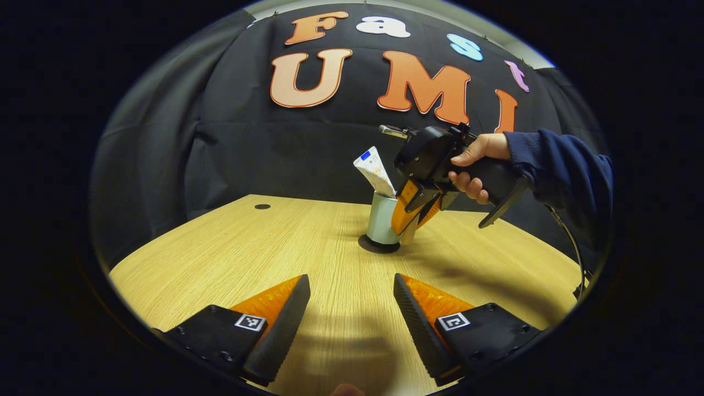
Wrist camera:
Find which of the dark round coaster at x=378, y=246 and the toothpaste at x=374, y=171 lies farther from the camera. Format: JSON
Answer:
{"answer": "dark round coaster"}
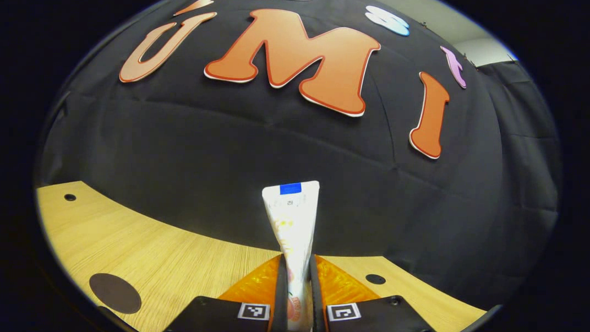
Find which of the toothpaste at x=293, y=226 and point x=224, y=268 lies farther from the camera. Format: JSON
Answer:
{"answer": "point x=224, y=268"}
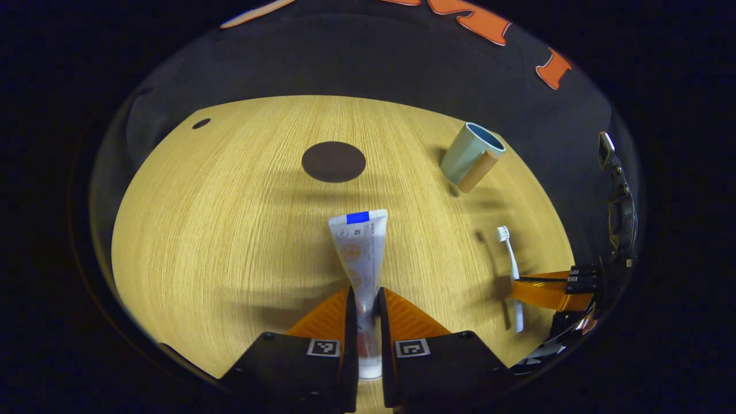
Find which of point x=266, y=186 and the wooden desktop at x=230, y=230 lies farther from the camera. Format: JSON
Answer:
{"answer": "point x=266, y=186"}
